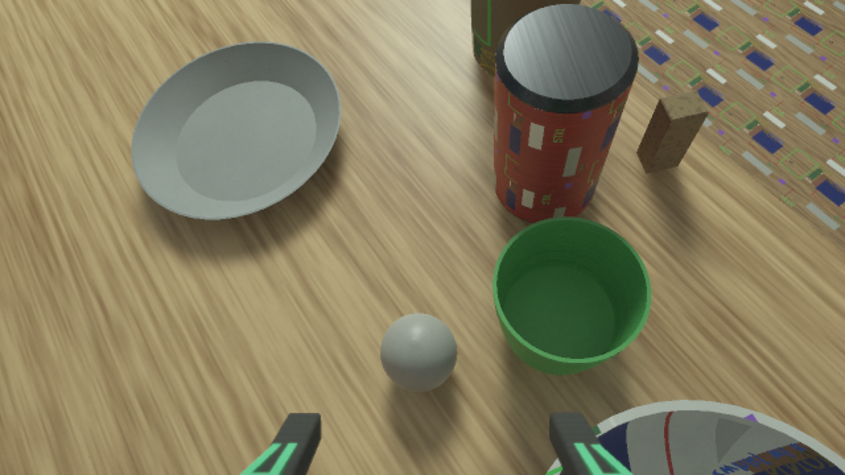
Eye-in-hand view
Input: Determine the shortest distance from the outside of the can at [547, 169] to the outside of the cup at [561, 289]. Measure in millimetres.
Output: 23 mm
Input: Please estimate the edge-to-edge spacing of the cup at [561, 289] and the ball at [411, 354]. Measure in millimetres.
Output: 26 mm
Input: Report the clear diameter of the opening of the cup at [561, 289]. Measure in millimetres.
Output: 72 mm
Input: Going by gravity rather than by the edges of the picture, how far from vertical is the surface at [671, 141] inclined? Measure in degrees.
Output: 0°
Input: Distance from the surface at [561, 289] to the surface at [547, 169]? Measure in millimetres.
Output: 77 mm
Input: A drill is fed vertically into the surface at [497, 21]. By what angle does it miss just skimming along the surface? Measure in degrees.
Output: 0°
